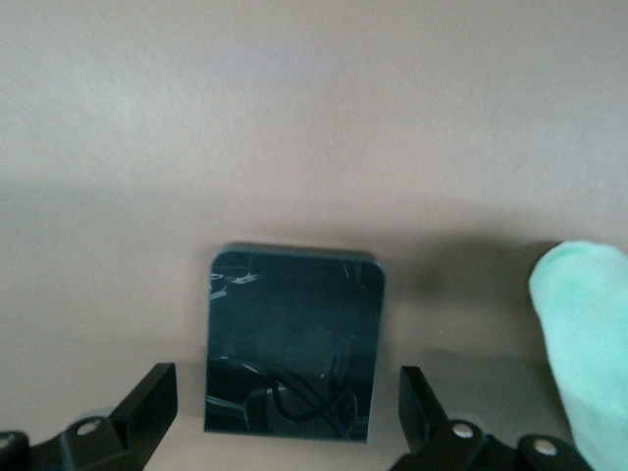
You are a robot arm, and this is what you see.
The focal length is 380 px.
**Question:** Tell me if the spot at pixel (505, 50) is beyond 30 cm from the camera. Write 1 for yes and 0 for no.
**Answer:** 0

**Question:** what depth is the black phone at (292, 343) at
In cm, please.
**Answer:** Roughly 16.3 cm.

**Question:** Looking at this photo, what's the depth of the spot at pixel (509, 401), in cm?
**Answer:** That's 17.8 cm.

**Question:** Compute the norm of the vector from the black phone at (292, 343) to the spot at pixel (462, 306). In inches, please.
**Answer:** They're about 3.1 in apart.

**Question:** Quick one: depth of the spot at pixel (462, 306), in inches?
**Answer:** Somewhere near 6.8 in.

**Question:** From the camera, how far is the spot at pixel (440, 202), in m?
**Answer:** 0.166 m or so.

